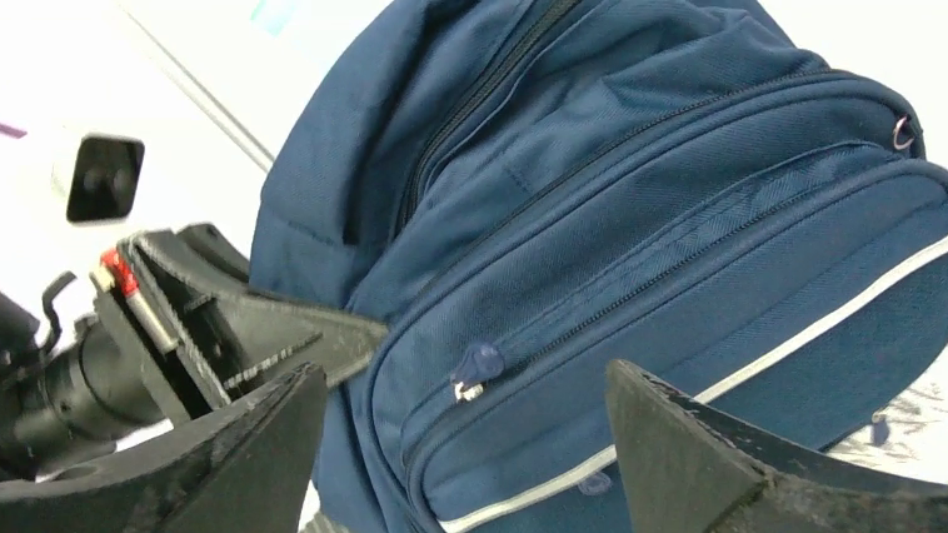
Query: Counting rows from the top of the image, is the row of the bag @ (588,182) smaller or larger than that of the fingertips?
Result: smaller
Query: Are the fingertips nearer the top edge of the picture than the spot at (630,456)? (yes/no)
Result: yes
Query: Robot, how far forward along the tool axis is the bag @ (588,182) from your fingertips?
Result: 70 mm
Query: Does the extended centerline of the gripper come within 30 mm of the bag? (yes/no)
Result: no
